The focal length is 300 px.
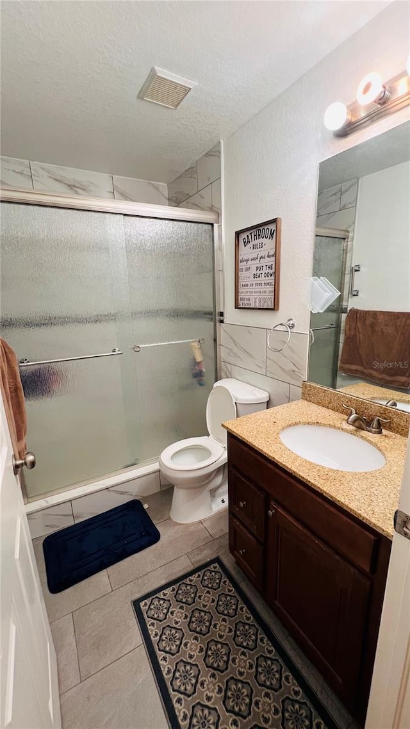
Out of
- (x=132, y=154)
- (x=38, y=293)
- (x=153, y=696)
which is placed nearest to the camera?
(x=153, y=696)

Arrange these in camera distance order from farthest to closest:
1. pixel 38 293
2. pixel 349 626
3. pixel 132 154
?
pixel 132 154
pixel 38 293
pixel 349 626

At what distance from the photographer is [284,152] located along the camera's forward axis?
1500 mm

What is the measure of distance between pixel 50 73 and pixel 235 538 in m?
2.29

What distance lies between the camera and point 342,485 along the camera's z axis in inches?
35.1

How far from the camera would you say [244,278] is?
6.24 ft

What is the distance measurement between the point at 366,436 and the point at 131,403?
60.4 inches

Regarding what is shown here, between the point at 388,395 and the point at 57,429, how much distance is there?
6.18ft

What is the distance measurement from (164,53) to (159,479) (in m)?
2.35

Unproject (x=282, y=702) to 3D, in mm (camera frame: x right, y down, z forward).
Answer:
(269, 1176, 1031)

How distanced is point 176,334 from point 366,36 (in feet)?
5.60

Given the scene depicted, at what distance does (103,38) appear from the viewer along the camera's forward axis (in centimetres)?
115

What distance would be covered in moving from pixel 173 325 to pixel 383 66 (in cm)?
164

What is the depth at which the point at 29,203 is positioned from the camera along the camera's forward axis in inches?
63.6

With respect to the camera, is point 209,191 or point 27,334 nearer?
point 27,334

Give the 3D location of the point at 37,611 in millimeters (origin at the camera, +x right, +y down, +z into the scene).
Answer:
(-532, 784, 941)

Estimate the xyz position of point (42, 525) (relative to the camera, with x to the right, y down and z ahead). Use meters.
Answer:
(-1.00, 0.99, 1.83)

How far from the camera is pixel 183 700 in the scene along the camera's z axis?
1.05m

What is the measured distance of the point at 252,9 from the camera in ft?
3.46

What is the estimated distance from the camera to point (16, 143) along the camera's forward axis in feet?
6.17

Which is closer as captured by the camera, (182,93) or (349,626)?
(349,626)

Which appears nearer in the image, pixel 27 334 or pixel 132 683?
pixel 132 683

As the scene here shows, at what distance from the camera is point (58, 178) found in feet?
7.34
